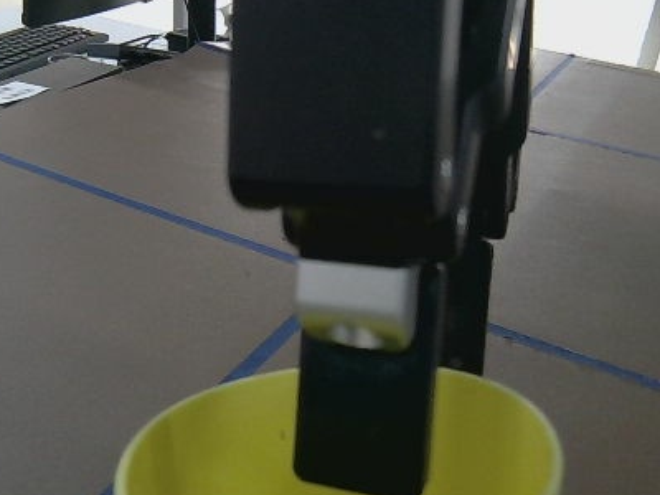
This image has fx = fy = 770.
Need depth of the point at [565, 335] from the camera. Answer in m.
approximately 0.476m
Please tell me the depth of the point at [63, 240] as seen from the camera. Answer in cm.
approximately 50.9cm
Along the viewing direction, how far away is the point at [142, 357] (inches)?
approximately 16.1in
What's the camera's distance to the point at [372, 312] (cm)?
approximately 13.0cm
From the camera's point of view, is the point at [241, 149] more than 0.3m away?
no
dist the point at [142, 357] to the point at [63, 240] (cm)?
approximately 14.2cm
